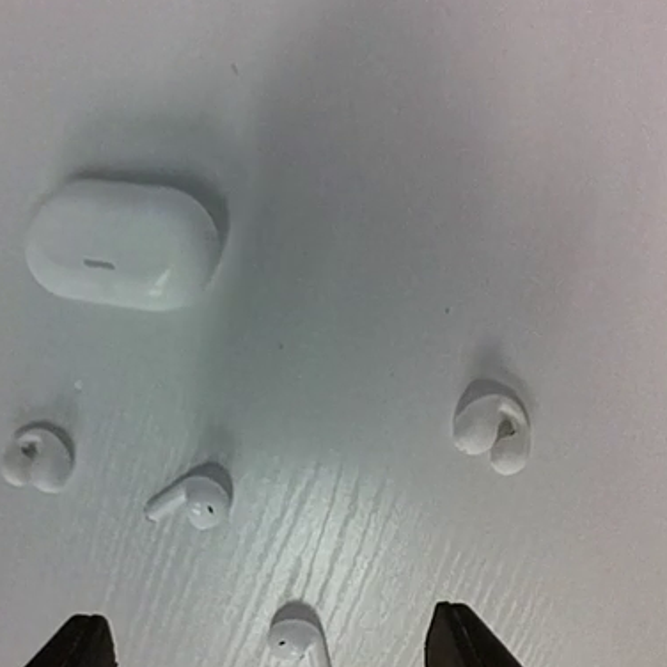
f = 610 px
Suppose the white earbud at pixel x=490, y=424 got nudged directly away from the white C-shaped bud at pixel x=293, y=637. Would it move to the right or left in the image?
right
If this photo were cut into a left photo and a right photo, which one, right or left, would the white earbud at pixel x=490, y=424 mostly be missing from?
left
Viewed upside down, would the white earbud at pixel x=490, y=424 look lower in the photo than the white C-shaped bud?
yes
